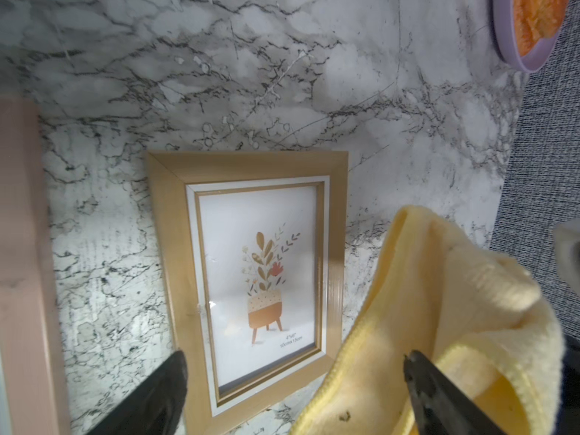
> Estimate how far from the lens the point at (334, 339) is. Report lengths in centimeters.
25 cm.
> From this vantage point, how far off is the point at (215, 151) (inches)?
6 in.
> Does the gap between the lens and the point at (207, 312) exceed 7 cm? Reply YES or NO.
YES.
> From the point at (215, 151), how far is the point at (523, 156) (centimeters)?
57 cm.
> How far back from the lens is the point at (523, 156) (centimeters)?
46 cm.
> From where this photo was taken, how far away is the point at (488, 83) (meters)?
0.33 m.
